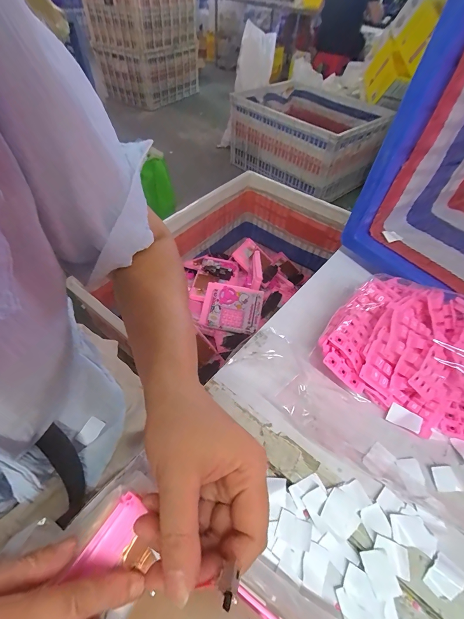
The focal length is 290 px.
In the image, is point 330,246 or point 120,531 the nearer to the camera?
point 120,531

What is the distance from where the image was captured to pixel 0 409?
0.20 m

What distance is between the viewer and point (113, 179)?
0.23 m

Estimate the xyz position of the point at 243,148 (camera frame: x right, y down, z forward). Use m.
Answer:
(0.076, -1.110, 1.995)

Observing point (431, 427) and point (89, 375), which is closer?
point (431, 427)

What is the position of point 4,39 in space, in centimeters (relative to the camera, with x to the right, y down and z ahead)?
(-12.3, -14.5, 15.6)

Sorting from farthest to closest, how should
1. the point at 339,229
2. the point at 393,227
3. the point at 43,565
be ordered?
the point at 339,229 → the point at 393,227 → the point at 43,565

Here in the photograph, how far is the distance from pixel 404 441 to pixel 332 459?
0.254 ft

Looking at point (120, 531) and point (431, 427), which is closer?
point (120, 531)

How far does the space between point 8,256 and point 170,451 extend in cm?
16.2

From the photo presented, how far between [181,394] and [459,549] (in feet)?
0.85

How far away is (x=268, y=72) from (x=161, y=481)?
2.40 metres

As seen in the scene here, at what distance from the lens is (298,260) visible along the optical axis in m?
1.25

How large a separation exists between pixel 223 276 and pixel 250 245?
0.20m

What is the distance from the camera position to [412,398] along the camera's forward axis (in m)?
0.31

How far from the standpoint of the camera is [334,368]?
29.9 centimetres

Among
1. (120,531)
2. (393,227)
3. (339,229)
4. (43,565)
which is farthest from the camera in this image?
(339,229)

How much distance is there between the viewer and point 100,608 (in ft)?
0.56

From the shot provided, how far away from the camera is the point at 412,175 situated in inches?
15.79

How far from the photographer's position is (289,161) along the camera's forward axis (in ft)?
5.78

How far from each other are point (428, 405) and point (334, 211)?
33.84 inches

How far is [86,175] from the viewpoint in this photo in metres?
0.21

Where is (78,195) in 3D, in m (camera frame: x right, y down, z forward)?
(-0.116, -0.086, 0.219)
